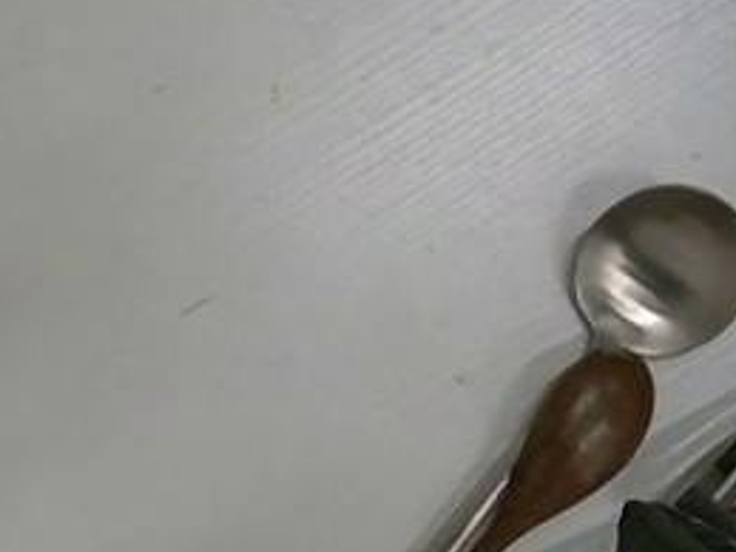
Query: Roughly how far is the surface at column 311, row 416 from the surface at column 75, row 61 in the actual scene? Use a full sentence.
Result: A string stretched from the surface at column 311, row 416 to the surface at column 75, row 61 would measure 12.7cm.
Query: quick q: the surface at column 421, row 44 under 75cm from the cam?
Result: Yes
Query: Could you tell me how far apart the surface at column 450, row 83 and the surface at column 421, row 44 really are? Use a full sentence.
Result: The surface at column 450, row 83 and the surface at column 421, row 44 sit about 1.4cm from each other.
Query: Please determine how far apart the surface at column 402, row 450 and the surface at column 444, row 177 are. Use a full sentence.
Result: The distance from the surface at column 402, row 450 to the surface at column 444, row 177 is 8.2cm.
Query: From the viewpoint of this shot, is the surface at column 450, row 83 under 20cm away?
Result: No
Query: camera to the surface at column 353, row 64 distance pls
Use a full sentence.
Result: The distance from the camera to the surface at column 353, row 64 is 34.0cm.
